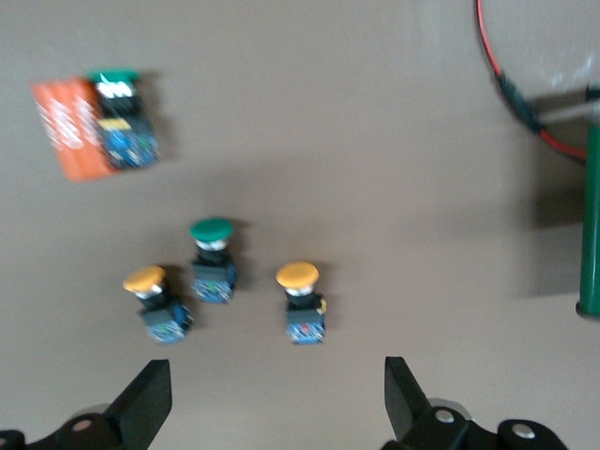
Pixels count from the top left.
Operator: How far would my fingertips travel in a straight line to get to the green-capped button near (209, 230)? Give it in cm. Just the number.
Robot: 19.6
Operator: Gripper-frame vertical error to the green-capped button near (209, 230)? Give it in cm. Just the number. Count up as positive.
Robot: 4.6
